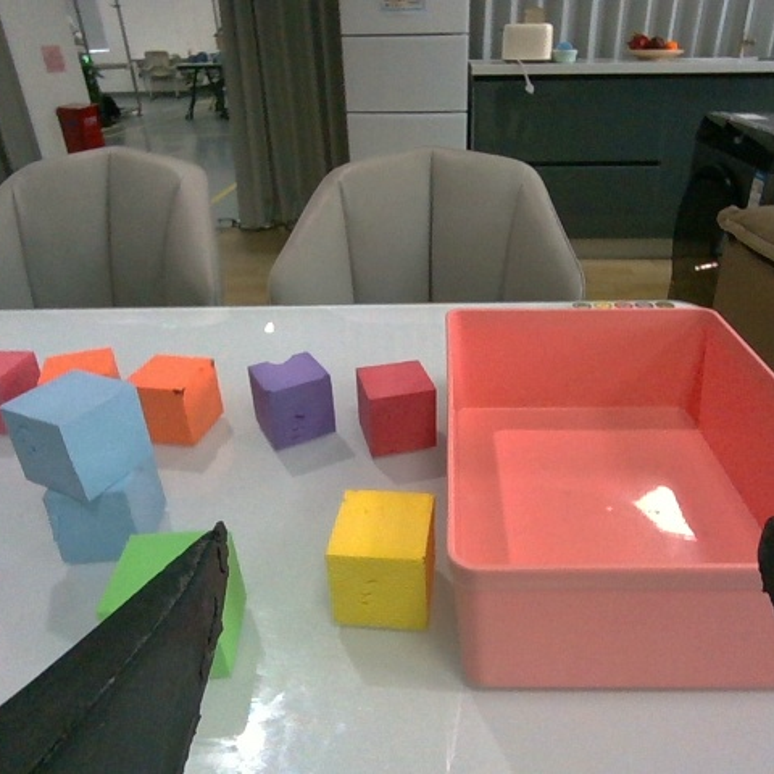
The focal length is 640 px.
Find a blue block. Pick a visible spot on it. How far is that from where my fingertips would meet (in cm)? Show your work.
Where the fingertips would meet: pixel (465, 539), depth: about 10.0 cm
Blue block: pixel (79, 436), depth: about 41.0 cm
Ahead = object depth - fingertip depth = 41.0 - 10.0 = 31.0 cm
Right of the fingertips: about -22.3 cm
Down from the fingertips: about 0.4 cm
Total distance = sqrt(ahead^2 + right^2 + down^2) = sqrt(31.0^2 + (-22.3)^2 + 0.4^2) = 38.2 cm
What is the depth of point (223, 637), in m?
0.369
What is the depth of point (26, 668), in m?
0.387
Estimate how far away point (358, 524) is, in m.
0.398
